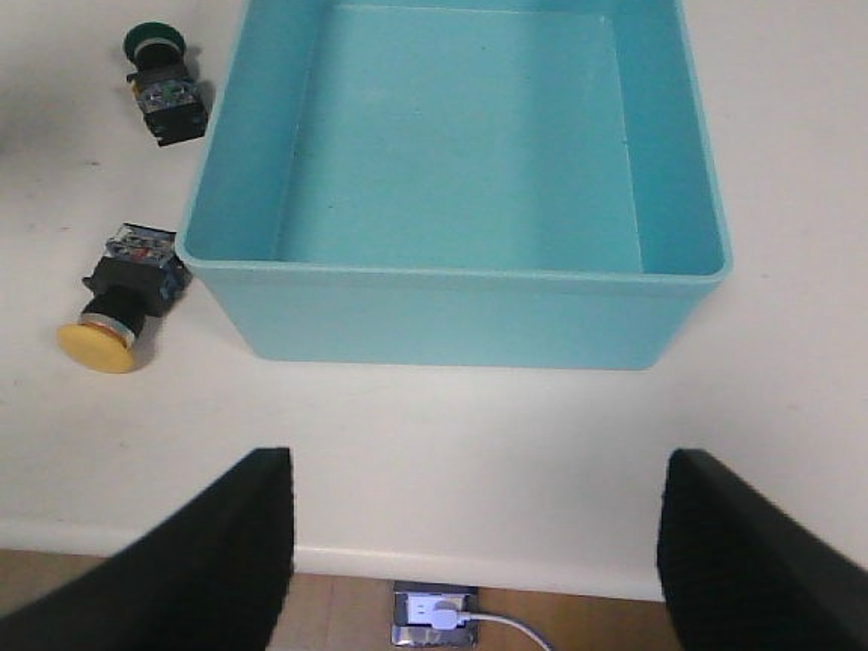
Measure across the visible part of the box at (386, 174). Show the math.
True size ≈ 23.6 cm
Edges: (201, 174), (712, 174)
Size in pixels = 712 − 201 = 511 px
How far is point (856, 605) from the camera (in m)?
0.073
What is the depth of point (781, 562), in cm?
8.1
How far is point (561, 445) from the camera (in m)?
0.386
